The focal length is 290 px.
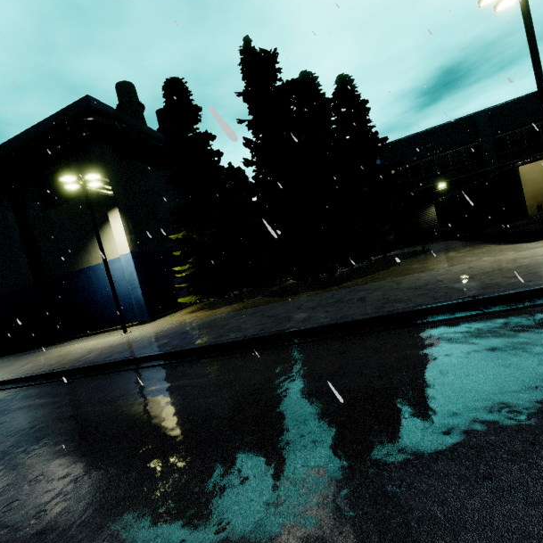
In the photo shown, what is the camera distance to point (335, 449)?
10.9 ft

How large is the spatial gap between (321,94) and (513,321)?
698 inches

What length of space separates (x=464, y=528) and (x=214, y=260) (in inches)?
699

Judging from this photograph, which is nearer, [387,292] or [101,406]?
[101,406]

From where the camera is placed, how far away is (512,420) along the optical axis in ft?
10.1

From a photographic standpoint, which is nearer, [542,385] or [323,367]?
[542,385]

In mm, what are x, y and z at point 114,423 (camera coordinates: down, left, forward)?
(2977, 3082, 5553)

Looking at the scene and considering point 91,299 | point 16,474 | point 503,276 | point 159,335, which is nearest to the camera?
point 16,474

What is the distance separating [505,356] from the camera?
14.4 ft

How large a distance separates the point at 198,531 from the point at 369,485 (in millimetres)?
1692

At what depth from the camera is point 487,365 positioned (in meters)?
4.26

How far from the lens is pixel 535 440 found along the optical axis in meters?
2.77

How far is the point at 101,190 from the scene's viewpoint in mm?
20216

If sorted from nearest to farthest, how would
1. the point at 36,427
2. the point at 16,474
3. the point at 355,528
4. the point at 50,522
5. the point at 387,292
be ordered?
1. the point at 355,528
2. the point at 50,522
3. the point at 16,474
4. the point at 36,427
5. the point at 387,292

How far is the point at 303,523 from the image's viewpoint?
2.51 metres

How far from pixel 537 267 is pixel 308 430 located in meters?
8.24

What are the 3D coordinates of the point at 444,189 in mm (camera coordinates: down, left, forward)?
(-7687, -16218, 26961)

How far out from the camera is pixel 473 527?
214cm

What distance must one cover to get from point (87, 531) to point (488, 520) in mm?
3831

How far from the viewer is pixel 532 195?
12683 mm

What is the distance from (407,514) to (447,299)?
5.95 metres

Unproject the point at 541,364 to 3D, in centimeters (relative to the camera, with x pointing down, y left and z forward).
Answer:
(128, -372, 395)

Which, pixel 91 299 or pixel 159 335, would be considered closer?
pixel 159 335
